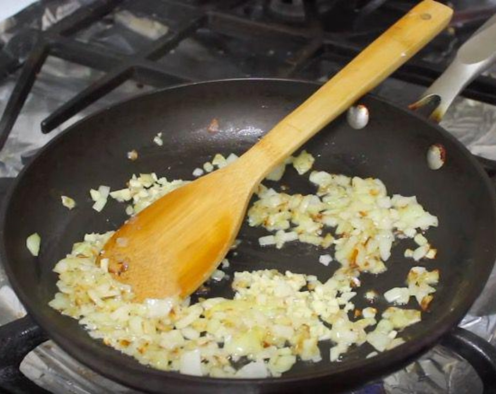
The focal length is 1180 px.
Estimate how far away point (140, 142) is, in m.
0.68
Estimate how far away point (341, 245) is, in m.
0.62
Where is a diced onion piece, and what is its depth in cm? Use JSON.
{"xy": [253, 370], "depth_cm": 54.8}
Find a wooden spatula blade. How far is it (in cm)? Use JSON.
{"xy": [178, 237], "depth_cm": 60.0}
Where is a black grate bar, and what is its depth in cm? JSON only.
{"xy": [118, 71], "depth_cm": 70.6}
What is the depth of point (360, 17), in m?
0.79
